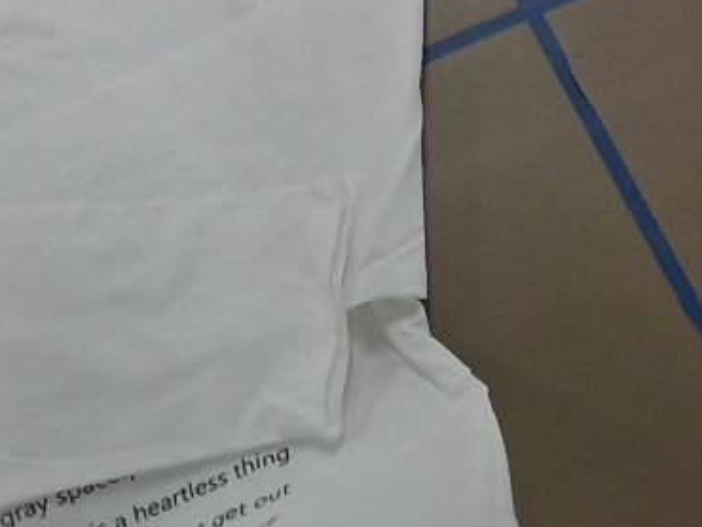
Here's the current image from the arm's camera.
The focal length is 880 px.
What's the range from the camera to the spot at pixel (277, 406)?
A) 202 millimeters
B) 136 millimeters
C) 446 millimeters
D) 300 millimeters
C
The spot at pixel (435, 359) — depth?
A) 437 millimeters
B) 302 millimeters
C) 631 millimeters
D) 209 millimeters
A
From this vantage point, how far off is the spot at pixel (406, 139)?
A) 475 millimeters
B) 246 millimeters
A
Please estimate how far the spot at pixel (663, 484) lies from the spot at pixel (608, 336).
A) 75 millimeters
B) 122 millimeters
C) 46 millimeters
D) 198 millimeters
A
